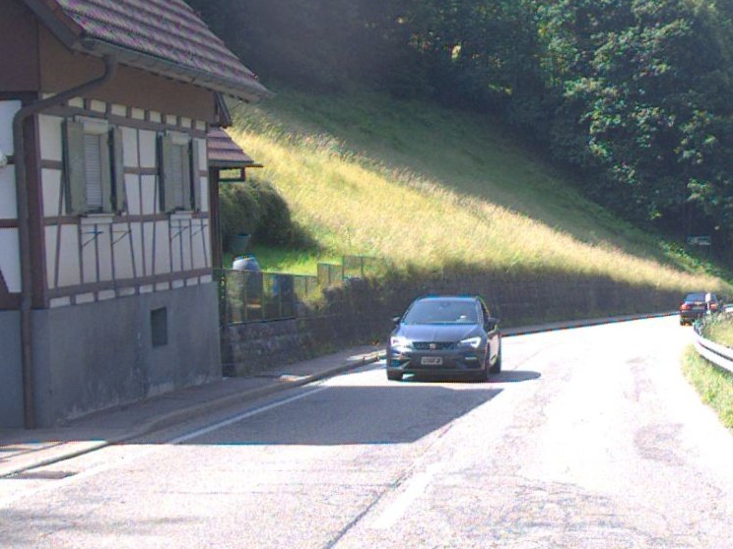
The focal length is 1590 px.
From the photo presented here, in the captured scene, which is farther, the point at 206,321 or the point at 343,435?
the point at 206,321

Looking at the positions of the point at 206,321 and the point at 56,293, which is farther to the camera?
the point at 206,321

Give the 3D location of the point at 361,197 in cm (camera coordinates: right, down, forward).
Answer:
(-17, -285, 6236)

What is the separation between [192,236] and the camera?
79.6 feet

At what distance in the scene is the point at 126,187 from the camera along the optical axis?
20850 mm

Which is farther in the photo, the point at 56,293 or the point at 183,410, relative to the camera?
the point at 183,410

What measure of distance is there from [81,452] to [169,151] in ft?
26.1

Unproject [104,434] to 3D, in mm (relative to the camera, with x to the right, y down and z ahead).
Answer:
(-2764, 1634, 17512)

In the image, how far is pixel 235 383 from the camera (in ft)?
82.4

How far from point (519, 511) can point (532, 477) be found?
2090 millimetres

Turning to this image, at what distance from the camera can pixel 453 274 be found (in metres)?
55.2

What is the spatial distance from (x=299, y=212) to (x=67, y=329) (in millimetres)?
33260

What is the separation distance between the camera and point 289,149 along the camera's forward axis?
65.5m

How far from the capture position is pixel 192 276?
24.1 meters

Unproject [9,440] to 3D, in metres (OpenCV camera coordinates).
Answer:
(-1.20, 0.54, 5.61)

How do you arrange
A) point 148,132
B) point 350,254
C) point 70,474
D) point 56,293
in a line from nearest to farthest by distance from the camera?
point 70,474, point 56,293, point 148,132, point 350,254

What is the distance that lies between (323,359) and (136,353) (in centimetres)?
1468

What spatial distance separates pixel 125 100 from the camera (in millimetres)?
20885

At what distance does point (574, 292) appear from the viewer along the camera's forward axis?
75.1 metres

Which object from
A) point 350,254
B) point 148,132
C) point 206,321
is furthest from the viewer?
point 350,254

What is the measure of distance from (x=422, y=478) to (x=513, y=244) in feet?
177

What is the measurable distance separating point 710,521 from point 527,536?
60.9 inches

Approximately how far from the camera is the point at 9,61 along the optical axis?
17.8 meters
